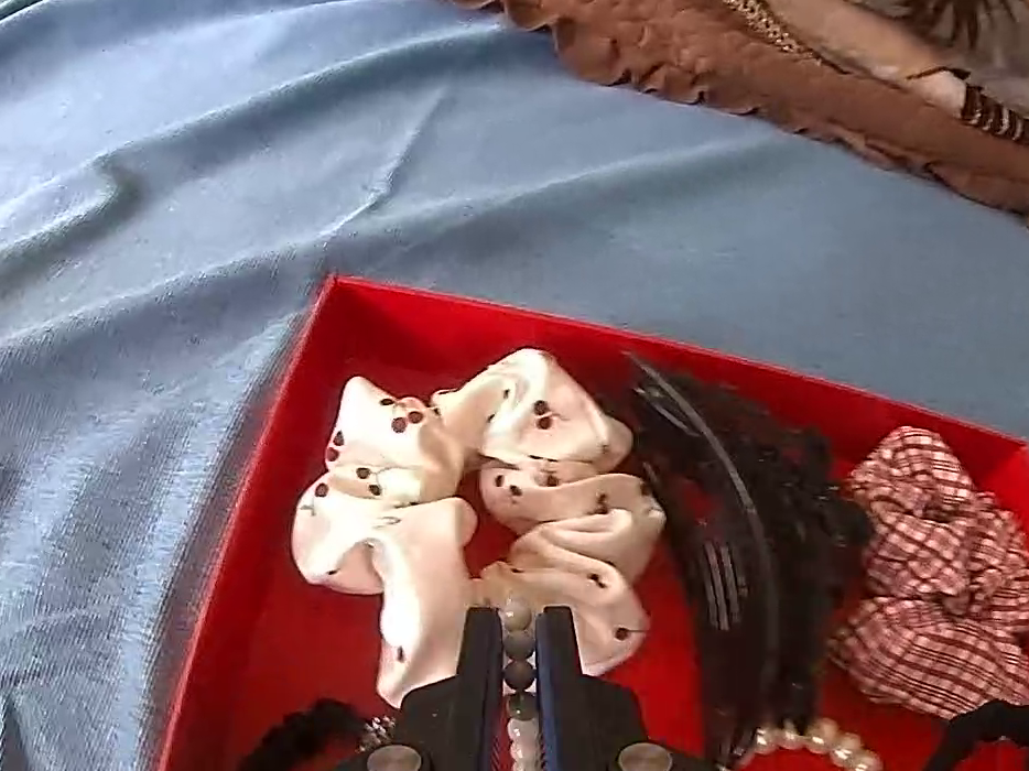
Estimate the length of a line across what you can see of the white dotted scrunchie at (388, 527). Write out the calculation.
Actual size ≈ 8.6 cm
Edge pixels: (293, 553), (651, 497)
Size in pixels = √((651 - 293)² + (553 - 497)²) = 362 px
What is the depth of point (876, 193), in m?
0.313
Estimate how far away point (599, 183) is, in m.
0.264
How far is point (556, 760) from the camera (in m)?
0.078
